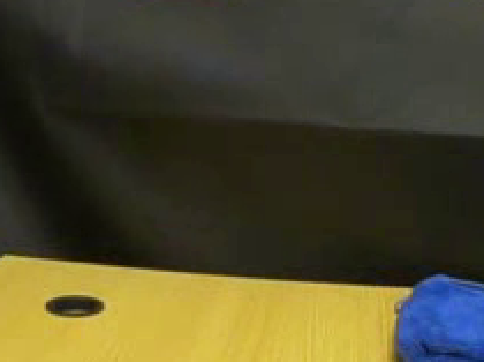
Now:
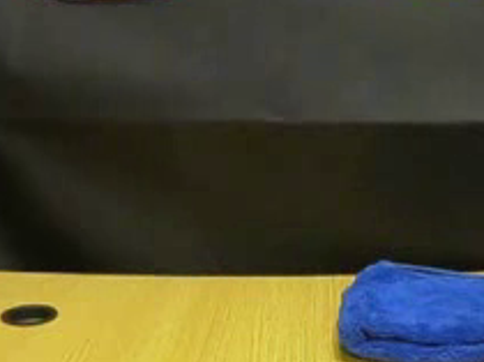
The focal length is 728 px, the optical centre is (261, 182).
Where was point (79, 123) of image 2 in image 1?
[138, 114]
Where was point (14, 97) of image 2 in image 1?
[74, 85]
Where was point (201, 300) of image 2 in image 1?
[252, 303]
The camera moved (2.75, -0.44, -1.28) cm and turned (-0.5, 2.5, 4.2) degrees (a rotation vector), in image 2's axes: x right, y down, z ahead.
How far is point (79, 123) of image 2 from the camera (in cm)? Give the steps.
Same point in image 1: (138, 114)
Lens distortion: too large to triangulate
Depth ≈ 77.0 cm
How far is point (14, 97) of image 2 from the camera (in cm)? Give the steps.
Same point in image 1: (74, 85)
Lens distortion: too large to triangulate
Depth ≈ 78.0 cm
